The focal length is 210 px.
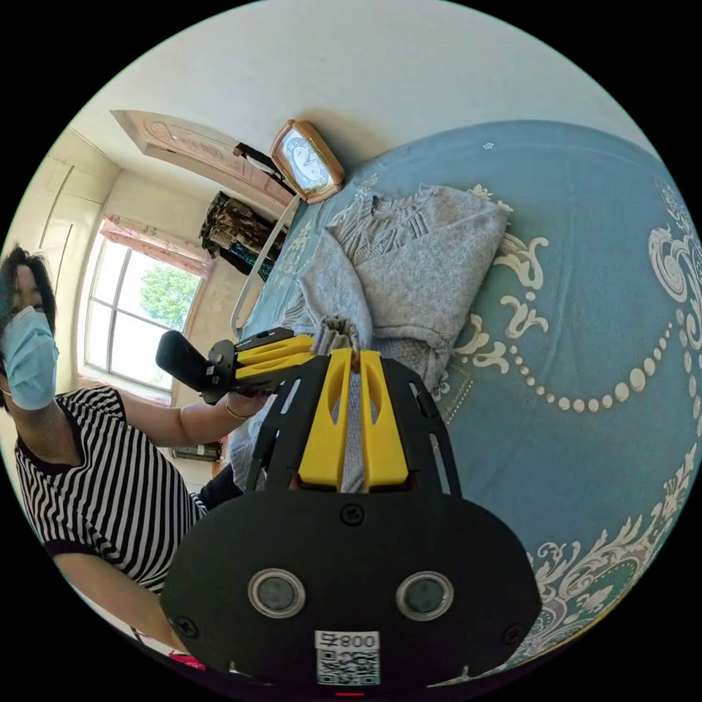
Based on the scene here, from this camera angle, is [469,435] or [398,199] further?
[398,199]

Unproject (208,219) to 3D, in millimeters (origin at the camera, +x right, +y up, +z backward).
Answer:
(-1410, 1339, -1440)

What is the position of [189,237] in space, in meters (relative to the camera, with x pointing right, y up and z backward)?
(-2.027, 1.478, -1.791)

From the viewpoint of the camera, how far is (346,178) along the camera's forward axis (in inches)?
23.36

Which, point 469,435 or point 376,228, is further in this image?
point 376,228

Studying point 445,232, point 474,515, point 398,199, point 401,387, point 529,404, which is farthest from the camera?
point 398,199

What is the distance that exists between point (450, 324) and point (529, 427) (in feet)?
0.41

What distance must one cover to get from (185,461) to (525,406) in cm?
429.2

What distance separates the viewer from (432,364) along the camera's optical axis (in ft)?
0.67

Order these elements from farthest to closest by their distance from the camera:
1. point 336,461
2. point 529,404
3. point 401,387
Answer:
point 529,404, point 401,387, point 336,461

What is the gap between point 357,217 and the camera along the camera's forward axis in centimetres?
41.3

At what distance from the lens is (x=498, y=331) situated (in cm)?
17.2

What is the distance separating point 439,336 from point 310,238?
655 millimetres

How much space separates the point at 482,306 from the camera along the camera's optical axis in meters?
0.19

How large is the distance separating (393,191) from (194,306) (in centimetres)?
292.8

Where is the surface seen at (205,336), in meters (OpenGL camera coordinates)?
(-2.094, 0.300, -2.476)

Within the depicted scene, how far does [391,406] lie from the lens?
83 millimetres

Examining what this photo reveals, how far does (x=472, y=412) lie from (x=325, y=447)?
0.16 metres

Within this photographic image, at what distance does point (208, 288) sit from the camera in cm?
221.7

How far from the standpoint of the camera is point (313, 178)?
25.89 inches

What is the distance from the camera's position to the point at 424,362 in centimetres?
21.2

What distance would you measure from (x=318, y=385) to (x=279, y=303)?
664 mm

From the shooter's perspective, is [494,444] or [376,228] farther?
[376,228]
